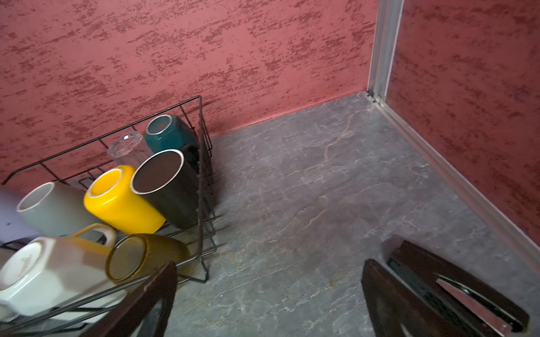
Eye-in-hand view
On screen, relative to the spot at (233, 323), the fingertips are higher.
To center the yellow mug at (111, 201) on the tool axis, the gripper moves 0.212 m left and 0.075 m down.
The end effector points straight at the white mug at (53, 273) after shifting 0.226 m left and 0.102 m down.
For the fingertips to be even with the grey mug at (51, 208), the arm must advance 0.171 m.
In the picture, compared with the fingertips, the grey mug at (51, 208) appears higher.
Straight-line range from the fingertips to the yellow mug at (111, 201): 0.272 m.
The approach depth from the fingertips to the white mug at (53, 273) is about 0.072 m.
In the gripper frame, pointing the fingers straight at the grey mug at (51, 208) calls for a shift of 0.325 m left and 0.100 m down.
